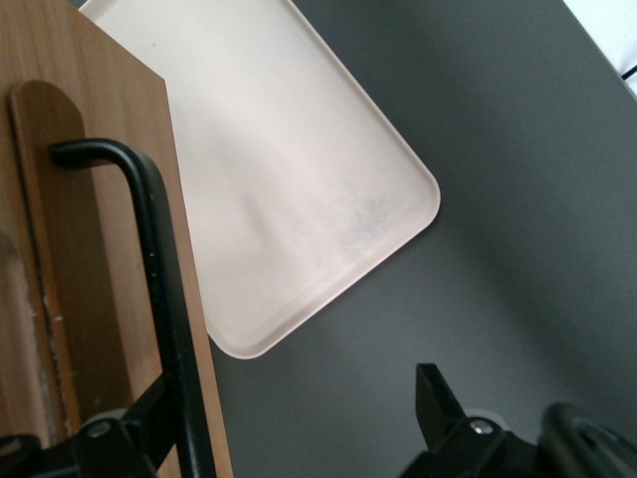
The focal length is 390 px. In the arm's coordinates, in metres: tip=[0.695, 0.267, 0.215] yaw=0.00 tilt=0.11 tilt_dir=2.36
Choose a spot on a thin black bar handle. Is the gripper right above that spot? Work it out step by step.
Thin black bar handle: pixel (85, 153)
Spot straight below the gripper: (332, 281)
Offset right in the picture: about -0.065 m
Offset up in the picture: about 0.084 m
Picture right, in the arm's axes = (cos(yaw), sin(yaw)) = (cos(0.00), sin(0.00)) = (1.000, 0.000)
Picture up, in the arm's axes = (-sin(yaw), cos(yaw)) = (0.000, 1.000)
Move = offset right * picture right + offset up * picture up = -0.065 * (1.000, 0.000) + 0.084 * (0.000, 1.000) = (-0.065, 0.084) m
Target = tip + move = (0.695, 0.267) + (-0.065, 0.084) = (0.630, 0.351) m
Length of the move = sqrt((-0.065)^2 + 0.084^2) = 0.106 m
Lined up (within 0.02 m)? 0.106 >= 0.02, so no
